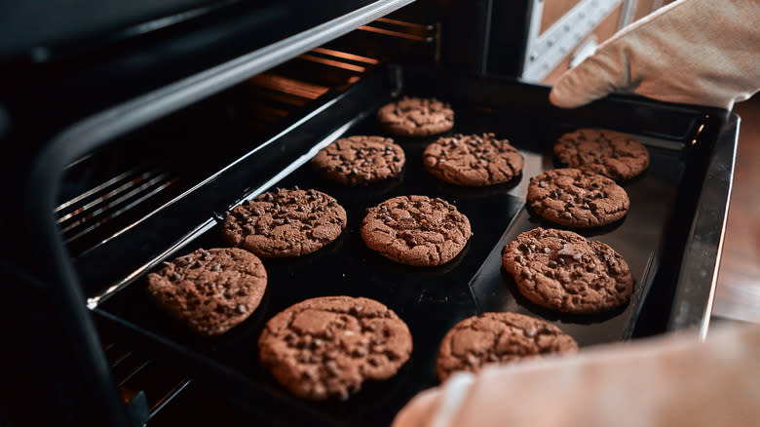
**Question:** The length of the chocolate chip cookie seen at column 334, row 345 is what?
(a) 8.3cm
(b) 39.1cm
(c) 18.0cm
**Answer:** (a) 8.3cm

